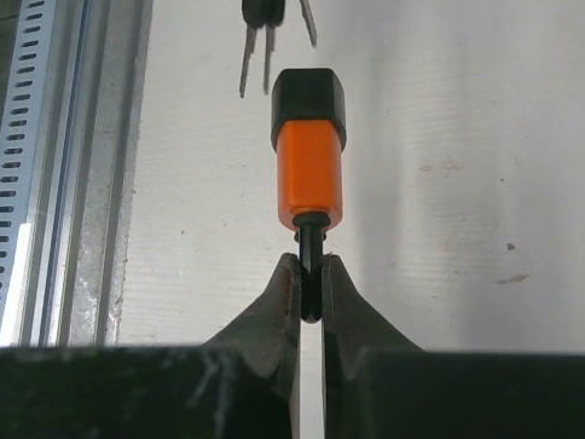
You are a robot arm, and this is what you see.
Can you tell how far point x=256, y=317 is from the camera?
94 millimetres
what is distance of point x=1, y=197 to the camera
356 millimetres
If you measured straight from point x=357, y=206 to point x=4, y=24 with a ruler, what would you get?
343 millimetres
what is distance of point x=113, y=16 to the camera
351 millimetres
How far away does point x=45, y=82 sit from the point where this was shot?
361 millimetres
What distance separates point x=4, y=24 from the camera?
398 millimetres
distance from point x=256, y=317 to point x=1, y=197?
336 millimetres
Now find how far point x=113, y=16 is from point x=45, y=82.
72 millimetres
